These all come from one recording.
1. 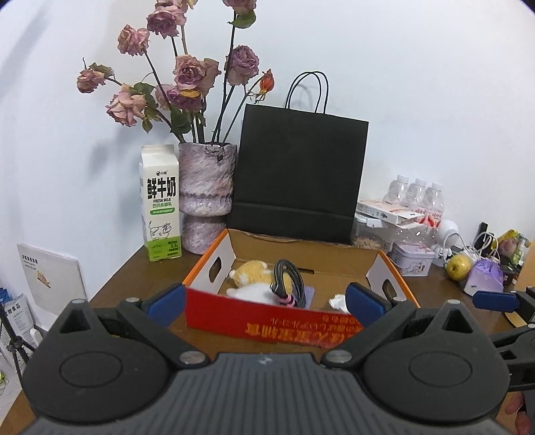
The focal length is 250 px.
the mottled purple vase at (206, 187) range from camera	18.7 inches
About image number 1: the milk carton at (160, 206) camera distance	17.9 inches
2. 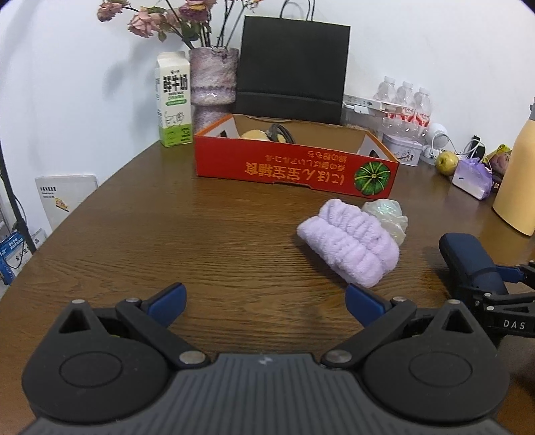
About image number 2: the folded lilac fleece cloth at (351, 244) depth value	8.1 inches
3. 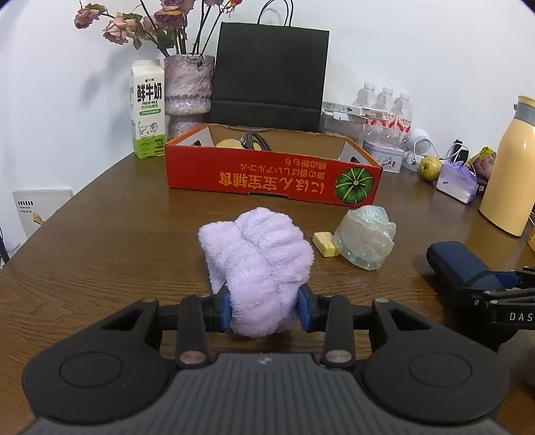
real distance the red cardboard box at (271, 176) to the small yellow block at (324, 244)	5.6 inches
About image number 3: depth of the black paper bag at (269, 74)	19.3 inches
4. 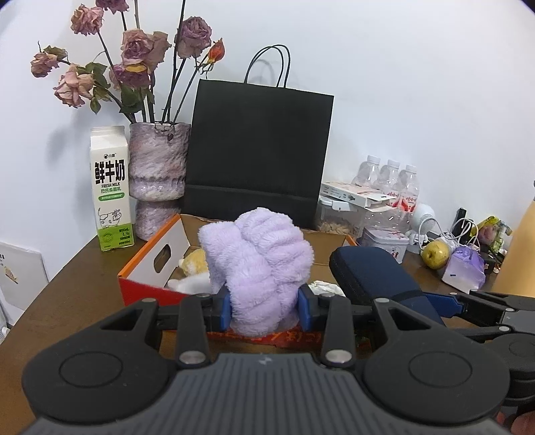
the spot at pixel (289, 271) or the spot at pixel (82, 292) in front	the spot at pixel (289, 271)
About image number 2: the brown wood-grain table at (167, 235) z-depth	10.7 inches
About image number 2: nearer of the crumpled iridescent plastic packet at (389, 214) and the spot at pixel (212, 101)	the crumpled iridescent plastic packet at (389, 214)
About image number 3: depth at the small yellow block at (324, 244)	10.1 inches
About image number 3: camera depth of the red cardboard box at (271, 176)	13.9 inches
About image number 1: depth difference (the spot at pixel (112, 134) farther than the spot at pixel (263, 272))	6.9 inches
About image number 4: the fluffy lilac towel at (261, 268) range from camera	5.1 inches
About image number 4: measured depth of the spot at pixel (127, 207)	16.5 inches
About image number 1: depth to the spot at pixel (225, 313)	11.7 inches
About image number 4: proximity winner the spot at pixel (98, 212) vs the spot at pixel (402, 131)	the spot at pixel (98, 212)
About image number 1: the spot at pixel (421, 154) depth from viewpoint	22.3 inches
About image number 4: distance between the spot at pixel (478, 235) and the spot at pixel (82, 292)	40.8 inches
